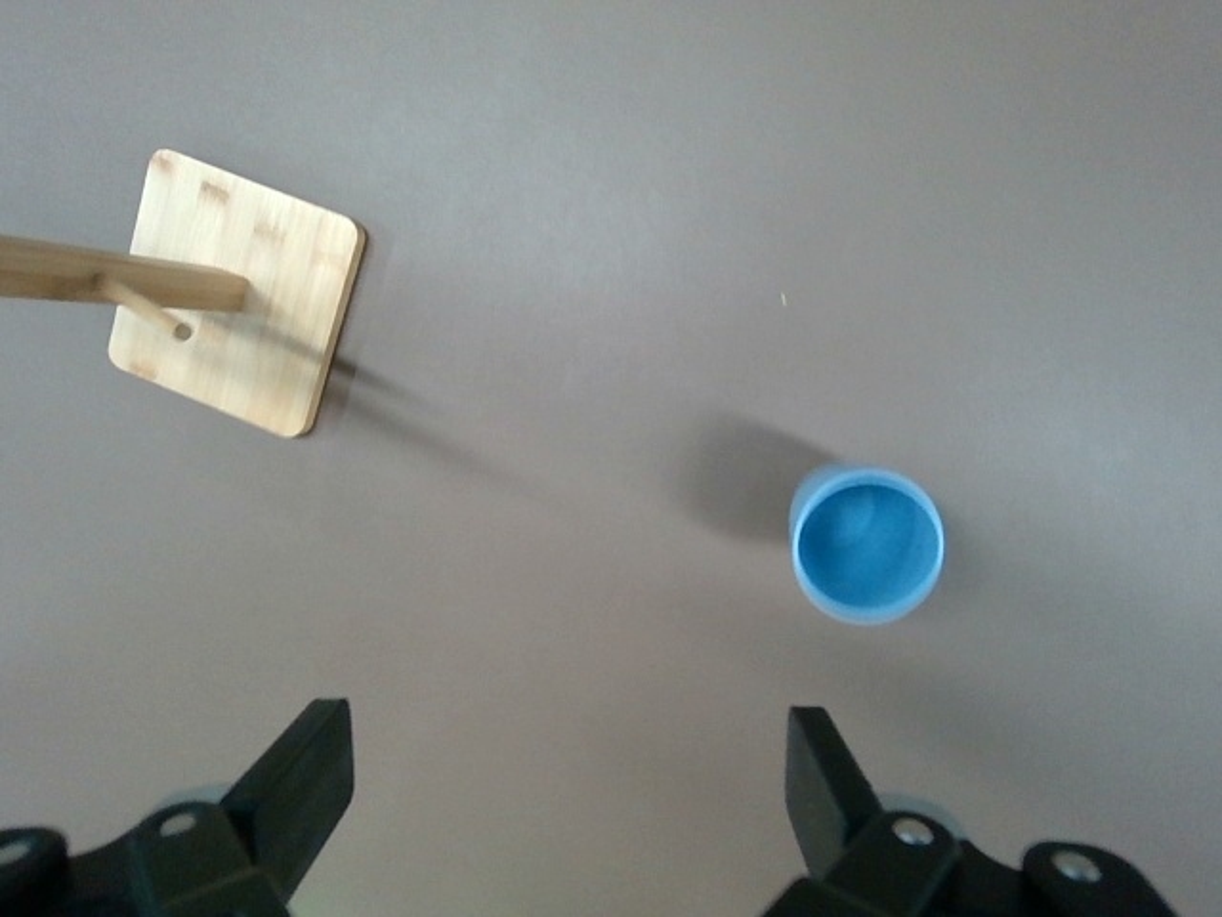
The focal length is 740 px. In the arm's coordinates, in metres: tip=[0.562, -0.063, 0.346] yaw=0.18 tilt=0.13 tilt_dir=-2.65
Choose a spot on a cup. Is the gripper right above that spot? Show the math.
Cup: at (867, 539)
Where the gripper would land: (666, 492)
Error right in the image ≈ 0.130 m
Error up in the image ≈ -0.028 m
Image right, in the arm's axes = (cos(yaw), sin(yaw)) = (cos(0.18), sin(0.18)) = (0.984, 0.179)
Image up, in the arm's axes = (-sin(yaw), cos(yaw)) = (-0.179, 0.984)
Move = error right × image right + error up × image up = 0.130 × (0.984, 0.179) + (-0.028) × (-0.179, 0.984) = (0.133, -0.004) m
Target = tip + move = (0.562, -0.063) + (0.133, -0.004) = (0.695, -0.067) m
Distance to move = √(0.133² + (-0.004)²) = 0.133 m
Lined up (within 0.02 m)? 0.133 ≥ 0.02, so no
